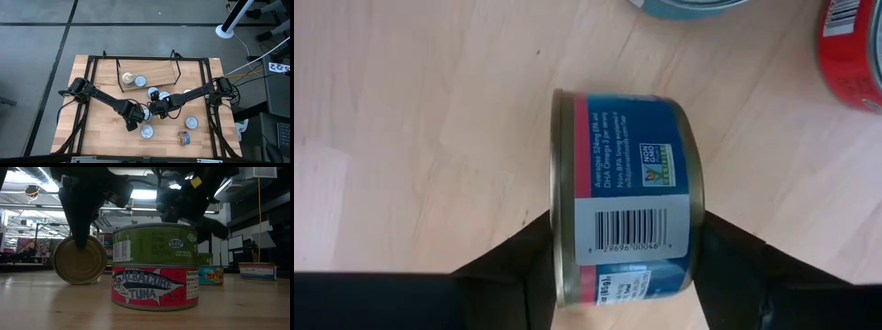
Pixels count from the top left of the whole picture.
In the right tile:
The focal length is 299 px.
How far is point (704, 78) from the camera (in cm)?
14.7
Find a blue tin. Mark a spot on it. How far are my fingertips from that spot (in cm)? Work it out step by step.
Where the fingertips would meet: at (618, 219), depth ≈ 11.0 cm
Blue tin: at (626, 198), depth ≈ 8.2 cm
Forward = object depth - fingertip depth = 8.2 - 11.0 = -2.8 cm
Right of the fingertips ≈ 0.0 cm
Down from the fingertips ≈ -1.1 cm
Straight-line distance = sqrt(forward^2 + right^2 + down^2) = sqrt((-2.8)^2 + 0.0^2 + (-1.1)^2) = 3.0 cm
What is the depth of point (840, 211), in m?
0.165
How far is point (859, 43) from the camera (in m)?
0.114
